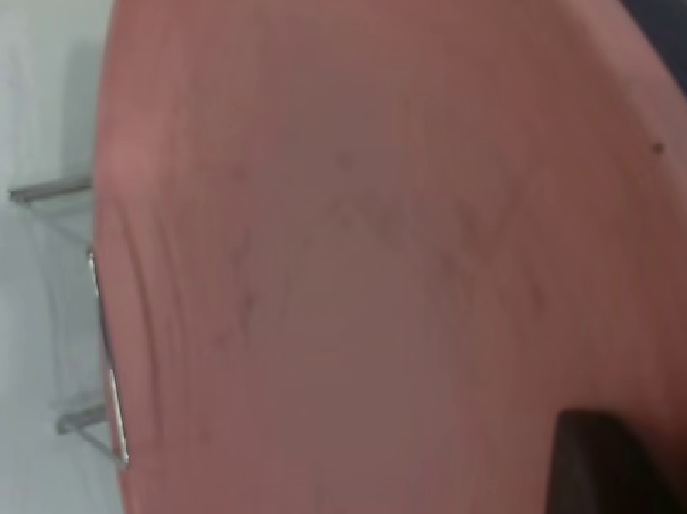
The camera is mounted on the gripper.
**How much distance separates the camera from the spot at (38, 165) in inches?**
12.6 inches

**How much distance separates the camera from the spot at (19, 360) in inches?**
12.6 inches

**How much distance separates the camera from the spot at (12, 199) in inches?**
12.5 inches

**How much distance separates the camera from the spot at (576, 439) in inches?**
4.6 inches

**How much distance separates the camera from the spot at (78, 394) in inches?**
13.0 inches

